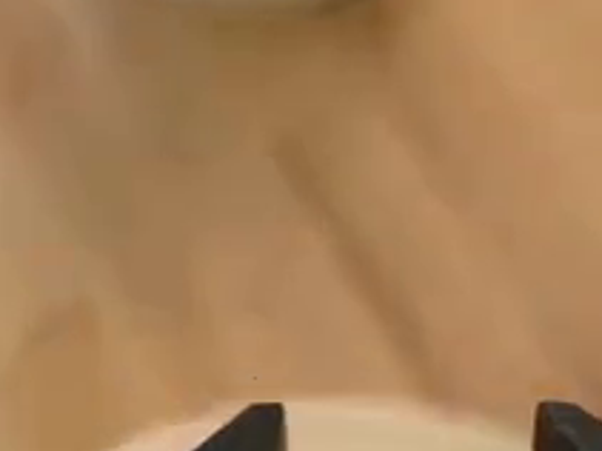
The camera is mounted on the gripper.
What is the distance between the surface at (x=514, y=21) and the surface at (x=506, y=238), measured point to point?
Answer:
8 centimeters
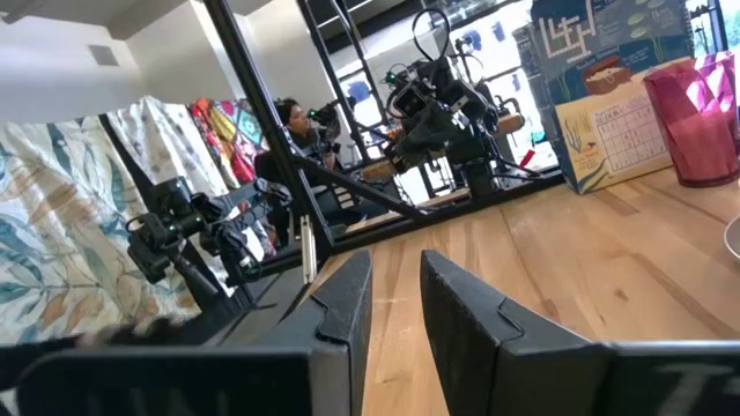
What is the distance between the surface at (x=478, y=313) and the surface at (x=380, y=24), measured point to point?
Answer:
281 centimeters
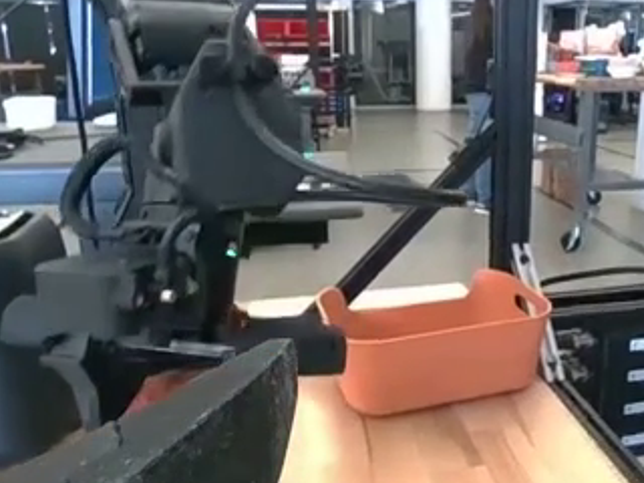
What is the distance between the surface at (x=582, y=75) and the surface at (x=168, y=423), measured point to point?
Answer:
373 centimeters
